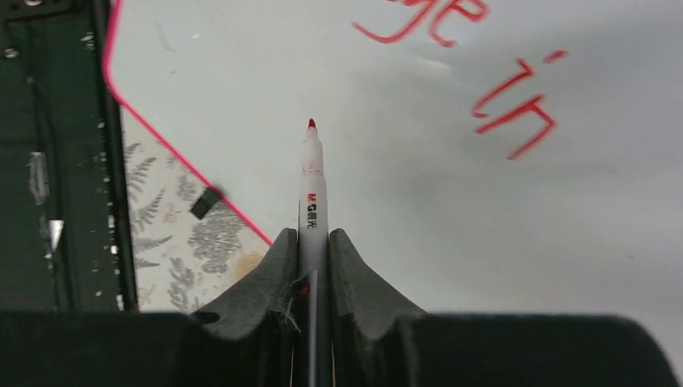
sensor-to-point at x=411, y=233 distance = 268 mm
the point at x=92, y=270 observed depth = 375 mm
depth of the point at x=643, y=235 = 203 mm
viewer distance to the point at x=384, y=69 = 220 mm
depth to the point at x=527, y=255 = 236 mm
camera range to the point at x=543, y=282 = 240 mm
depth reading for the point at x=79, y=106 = 371 mm
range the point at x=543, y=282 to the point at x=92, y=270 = 363 mm
